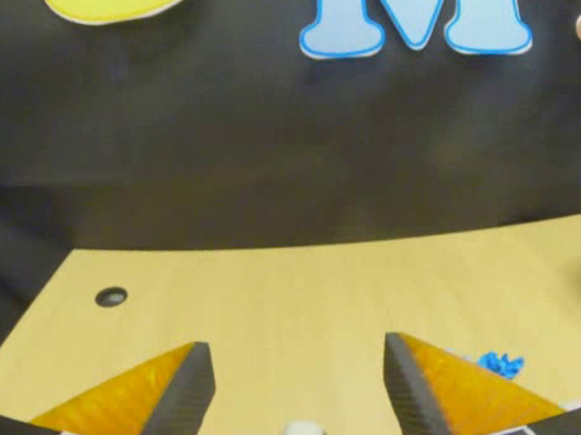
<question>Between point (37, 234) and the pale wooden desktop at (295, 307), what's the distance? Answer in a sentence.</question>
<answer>Point (37, 234) and the pale wooden desktop at (295, 307) sit about 18.4 inches from each other.</answer>
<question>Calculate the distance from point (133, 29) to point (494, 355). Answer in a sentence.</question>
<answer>The actual distance between point (133, 29) and point (494, 355) is close to 26.8 inches.</answer>
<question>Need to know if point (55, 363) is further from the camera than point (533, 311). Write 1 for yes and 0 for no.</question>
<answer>0</answer>
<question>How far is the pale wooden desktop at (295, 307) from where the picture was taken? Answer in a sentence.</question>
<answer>The distance from the camera to the pale wooden desktop at (295, 307) is 22.0 inches.</answer>
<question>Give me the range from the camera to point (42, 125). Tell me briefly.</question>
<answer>The photo places point (42, 125) at a depth of 20.4 inches.</answer>
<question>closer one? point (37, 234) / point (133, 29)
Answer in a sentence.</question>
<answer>In this photo, of point (37, 234) and point (133, 29), the one closer to the camera is point (133, 29).</answer>
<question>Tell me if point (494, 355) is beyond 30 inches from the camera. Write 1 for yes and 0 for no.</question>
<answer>0</answer>
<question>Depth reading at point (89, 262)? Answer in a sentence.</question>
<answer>Relative to the camera, point (89, 262) sits at a depth of 24.9 inches.</answer>
